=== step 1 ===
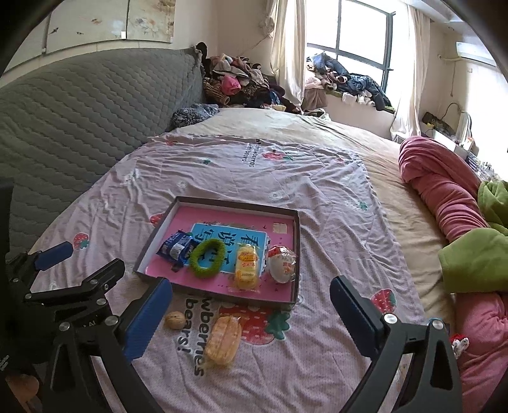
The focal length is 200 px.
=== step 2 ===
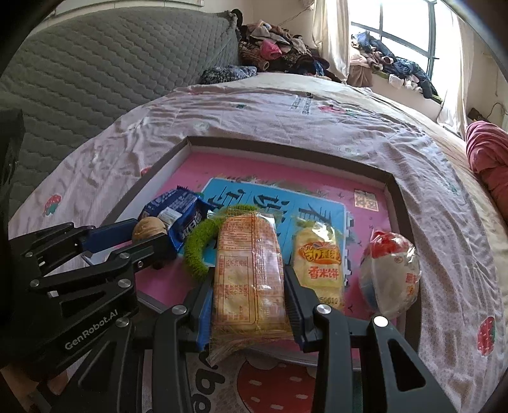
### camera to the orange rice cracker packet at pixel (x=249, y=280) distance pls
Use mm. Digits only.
98

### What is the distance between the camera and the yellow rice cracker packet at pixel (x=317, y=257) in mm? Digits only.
136

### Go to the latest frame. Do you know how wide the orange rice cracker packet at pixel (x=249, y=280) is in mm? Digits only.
37

